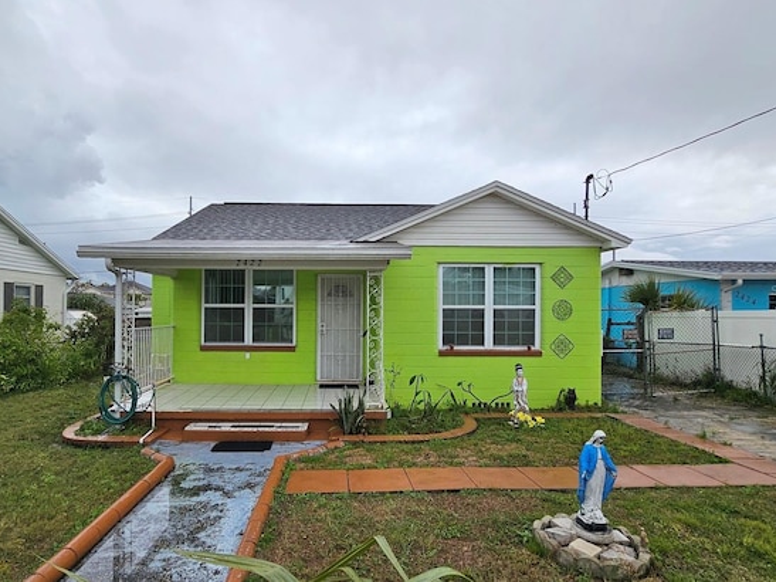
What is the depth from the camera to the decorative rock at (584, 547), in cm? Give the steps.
Edges: (570, 542), (598, 555)
True span across the view ≈ 20.7 cm
Span in pixels = sqrt((598 - 570)^2 + (555 - 542)^2) = 31 px
Focal length ≈ 450 px
Depth = focal length * true span / span in pixels = 450 * 20.7 / 31 = 300.5 cm
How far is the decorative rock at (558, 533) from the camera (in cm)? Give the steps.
Edges: (545, 528), (575, 538)
True span across the view ≈ 22.8 cm
Span in pixels = sqrt((575 - 545)^2 + (538 - 528)^2) = 32 px
Depth = focal length * true span / span in pixels = 450 * 22.8 / 32 = 320.6 cm
